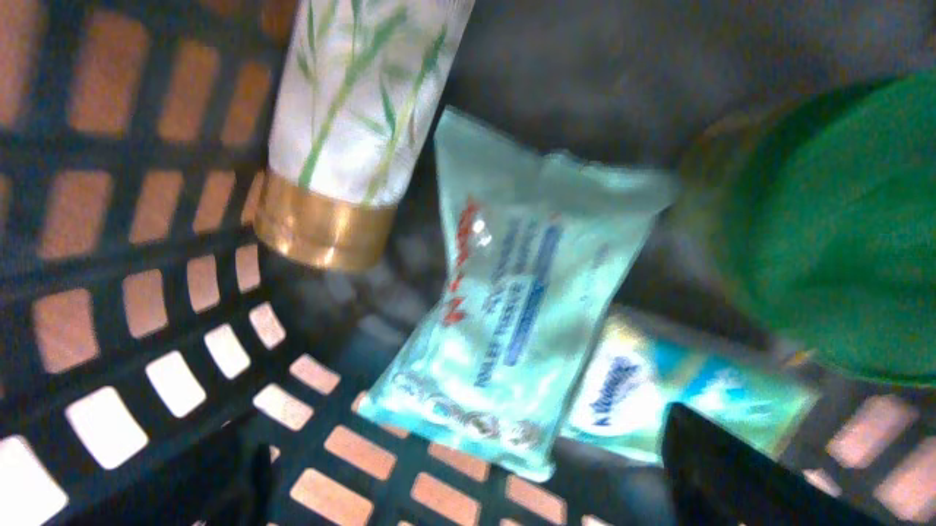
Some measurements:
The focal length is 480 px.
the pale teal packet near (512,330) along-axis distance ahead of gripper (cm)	6.5
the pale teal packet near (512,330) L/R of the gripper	right
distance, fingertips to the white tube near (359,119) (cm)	9.8
